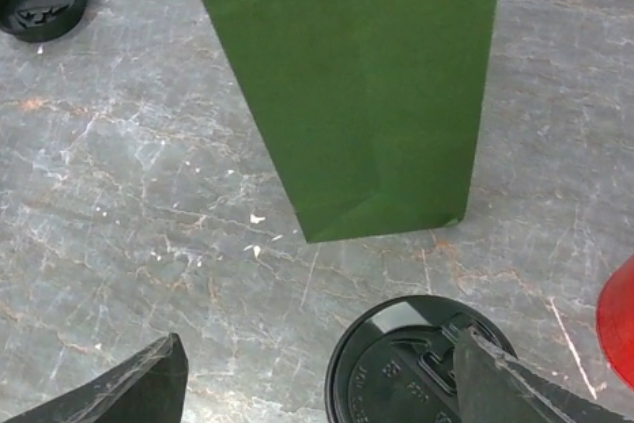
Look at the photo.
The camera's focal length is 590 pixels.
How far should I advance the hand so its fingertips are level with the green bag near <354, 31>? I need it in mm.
150 mm
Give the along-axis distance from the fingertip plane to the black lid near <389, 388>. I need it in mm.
46 mm
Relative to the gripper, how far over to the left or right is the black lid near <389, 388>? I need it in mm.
30 mm right
